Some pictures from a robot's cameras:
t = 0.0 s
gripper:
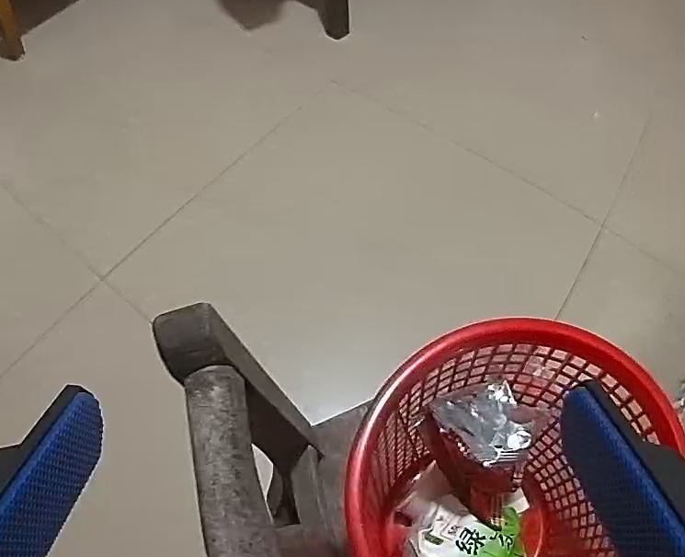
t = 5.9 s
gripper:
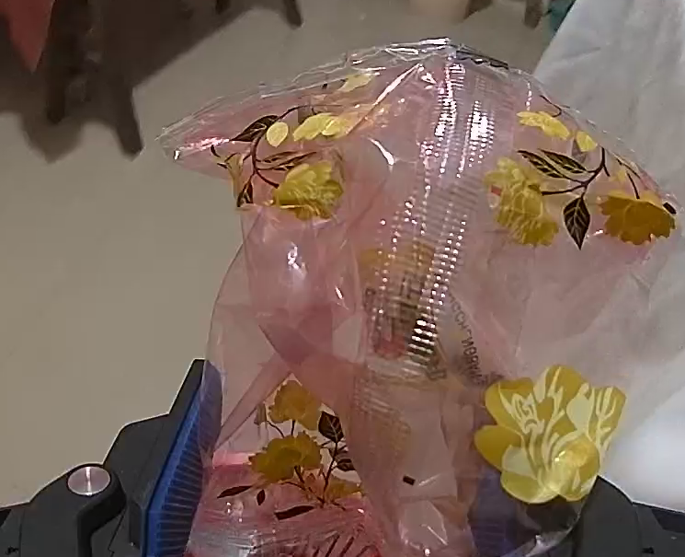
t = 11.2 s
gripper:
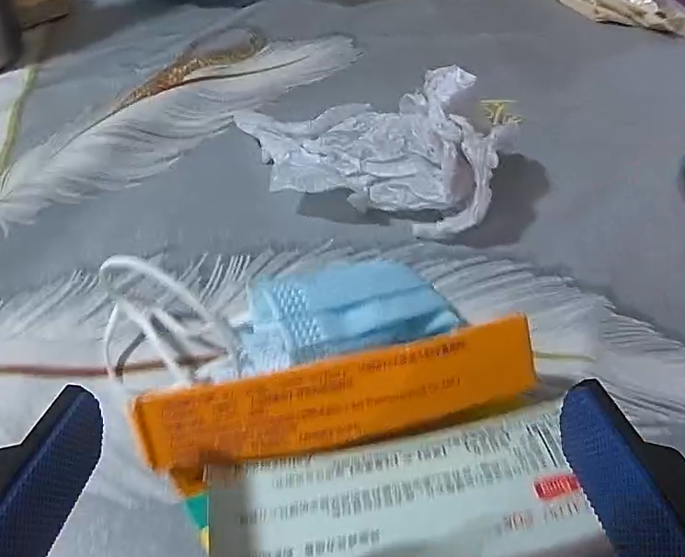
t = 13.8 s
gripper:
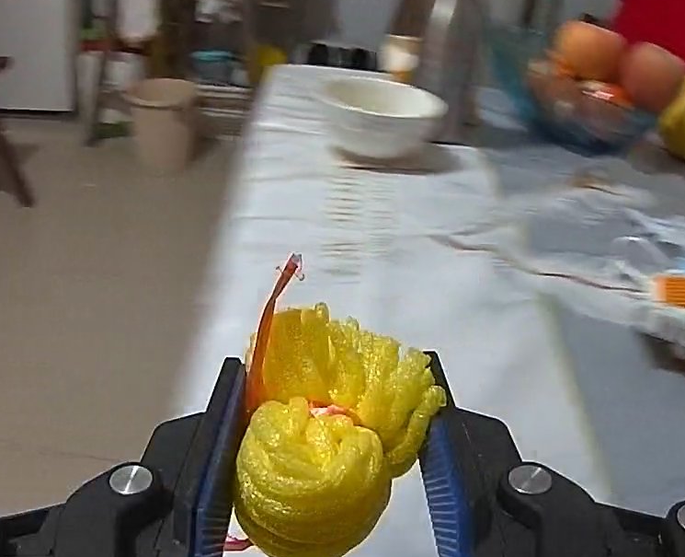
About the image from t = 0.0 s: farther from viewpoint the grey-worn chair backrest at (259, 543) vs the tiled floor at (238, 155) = tiled floor
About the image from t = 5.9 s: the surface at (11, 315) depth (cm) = 93.0
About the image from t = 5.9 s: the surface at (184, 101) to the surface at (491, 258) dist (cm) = 145.5
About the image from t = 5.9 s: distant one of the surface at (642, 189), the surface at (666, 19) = surface at (666, 19)
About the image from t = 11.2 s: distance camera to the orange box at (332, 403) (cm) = 13.7
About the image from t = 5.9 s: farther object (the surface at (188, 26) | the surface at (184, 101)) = surface at (188, 26)
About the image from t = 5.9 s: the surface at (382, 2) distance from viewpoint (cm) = 187.6
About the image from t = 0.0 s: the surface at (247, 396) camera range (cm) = 29.1
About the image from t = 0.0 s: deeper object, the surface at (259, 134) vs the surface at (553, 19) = surface at (553, 19)
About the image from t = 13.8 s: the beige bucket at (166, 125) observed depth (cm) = 182.2
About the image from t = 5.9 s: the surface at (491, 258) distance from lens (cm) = 7.7
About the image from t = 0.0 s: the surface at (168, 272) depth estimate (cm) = 85.2
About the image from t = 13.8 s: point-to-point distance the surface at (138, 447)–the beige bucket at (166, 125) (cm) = 118.2
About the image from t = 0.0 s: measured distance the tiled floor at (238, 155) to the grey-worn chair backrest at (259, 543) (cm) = 85.8
